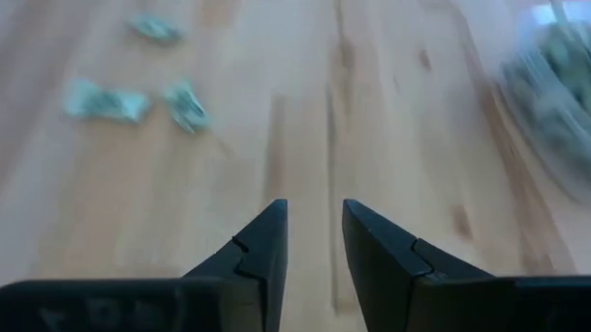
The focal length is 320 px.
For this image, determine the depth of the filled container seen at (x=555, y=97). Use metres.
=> 0.208 metres
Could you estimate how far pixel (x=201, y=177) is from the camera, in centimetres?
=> 21.3 centimetres
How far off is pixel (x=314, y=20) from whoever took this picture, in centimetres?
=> 29.2 centimetres
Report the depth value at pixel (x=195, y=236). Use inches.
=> 7.6 inches
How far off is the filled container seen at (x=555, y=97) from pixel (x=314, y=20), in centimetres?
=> 19.7 centimetres
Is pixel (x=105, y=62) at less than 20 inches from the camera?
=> yep
